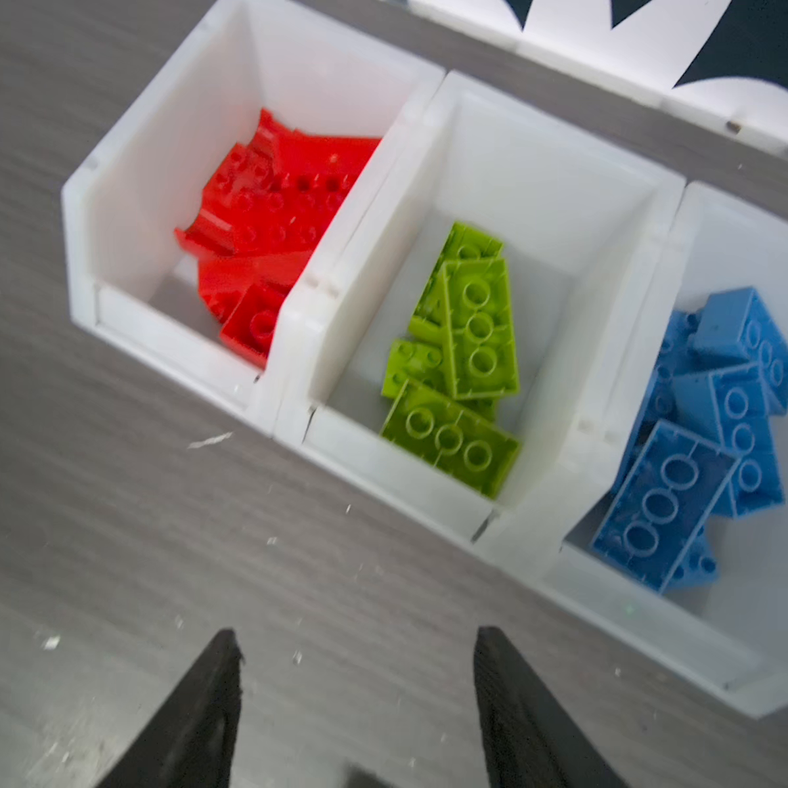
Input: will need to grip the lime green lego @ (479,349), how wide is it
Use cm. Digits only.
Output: 3.4
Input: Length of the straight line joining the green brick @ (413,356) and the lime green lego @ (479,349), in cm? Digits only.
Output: 3.6
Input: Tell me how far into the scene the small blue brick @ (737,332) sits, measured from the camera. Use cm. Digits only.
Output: 21.0
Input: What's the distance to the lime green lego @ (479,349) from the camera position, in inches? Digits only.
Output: 8.5
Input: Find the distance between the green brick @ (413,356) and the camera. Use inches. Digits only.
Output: 9.3
